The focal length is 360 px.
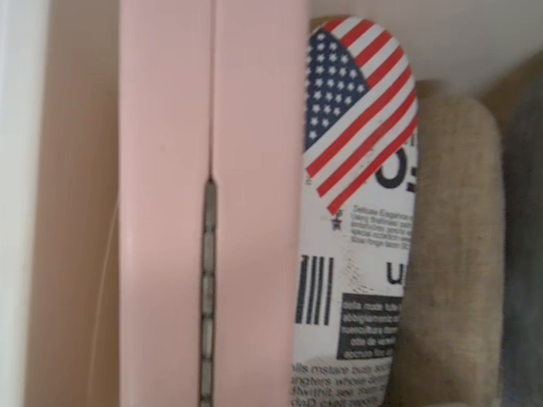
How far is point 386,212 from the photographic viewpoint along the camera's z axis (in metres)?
0.157

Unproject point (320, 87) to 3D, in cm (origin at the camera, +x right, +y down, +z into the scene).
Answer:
(1.5, -3.7, 14.5)

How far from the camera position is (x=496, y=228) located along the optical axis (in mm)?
167

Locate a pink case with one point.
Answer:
(213, 206)

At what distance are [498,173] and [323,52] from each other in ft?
0.280

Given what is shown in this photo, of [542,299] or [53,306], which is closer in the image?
[53,306]

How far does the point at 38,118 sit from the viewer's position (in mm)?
72

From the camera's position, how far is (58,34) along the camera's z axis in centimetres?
7.9

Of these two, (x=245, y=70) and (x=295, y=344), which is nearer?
(x=245, y=70)

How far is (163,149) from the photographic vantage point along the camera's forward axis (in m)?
0.061

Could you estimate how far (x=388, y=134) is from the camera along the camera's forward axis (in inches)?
6.20

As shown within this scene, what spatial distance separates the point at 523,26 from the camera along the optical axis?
0.174m

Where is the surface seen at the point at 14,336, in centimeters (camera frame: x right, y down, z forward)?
(-5.3, 2.5, 6.3)

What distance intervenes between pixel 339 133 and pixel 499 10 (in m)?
0.073

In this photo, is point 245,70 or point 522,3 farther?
point 522,3

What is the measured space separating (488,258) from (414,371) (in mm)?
51

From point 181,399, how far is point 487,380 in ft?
0.464

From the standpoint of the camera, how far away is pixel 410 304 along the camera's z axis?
0.545 ft
